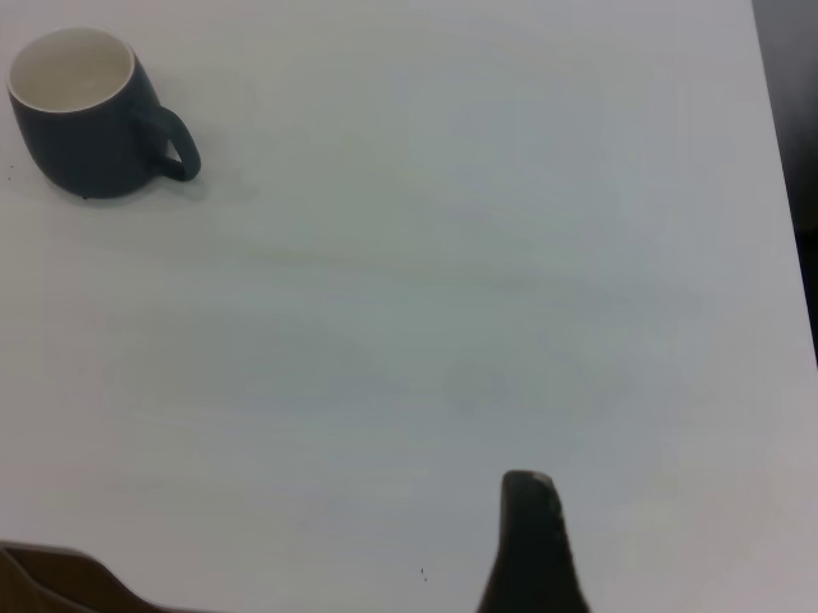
- Distance of the cup from the lens? [cm]
- 50.2 cm
- Check whether the width of the cup is under 20 cm. Answer yes or no.
- yes
